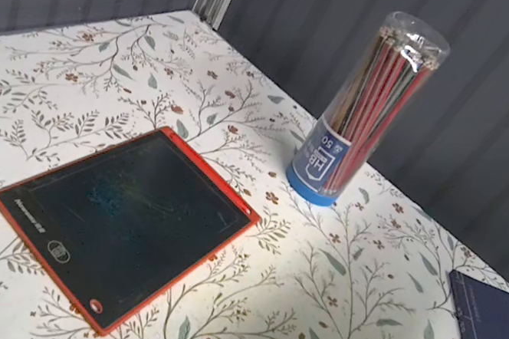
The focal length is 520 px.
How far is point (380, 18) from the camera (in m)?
0.72
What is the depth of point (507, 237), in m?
0.68
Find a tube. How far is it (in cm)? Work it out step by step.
Pixel: (371, 106)
Opposite edges: (298, 191), (427, 23)
Size in the image = √((427 − 298)² + (191 − 23)²) = 212 px
True size ≈ 20.9 cm
Depth = focal length × true size ÷ size in the image = 520 × 20.9 ÷ 212 = 51.3 cm
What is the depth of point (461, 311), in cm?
55.0
